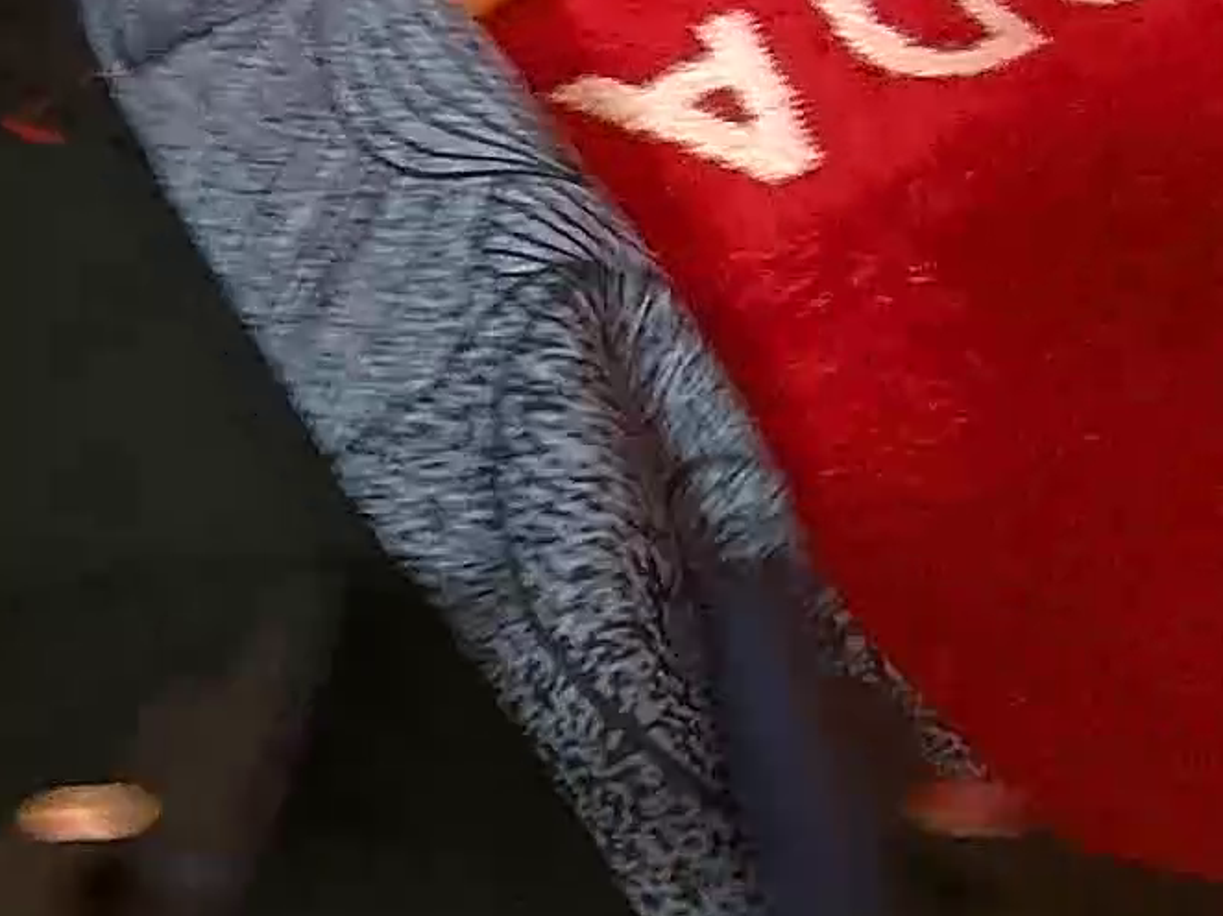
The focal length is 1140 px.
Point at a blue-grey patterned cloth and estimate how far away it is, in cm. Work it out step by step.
Position in the image: (475, 338)
Opposite edges: (349, 492), (664, 282)
Size in the image = sqrt((664 - 349)^2 + (492 - 282)^2) = 379 px
Real size: about 3.8 cm
Depth = focal length * real size / size in the image = 1140 * 3.8 / 379 = 11.4 cm
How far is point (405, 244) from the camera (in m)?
0.115
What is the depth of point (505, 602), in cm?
10.3
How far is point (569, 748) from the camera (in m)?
0.097
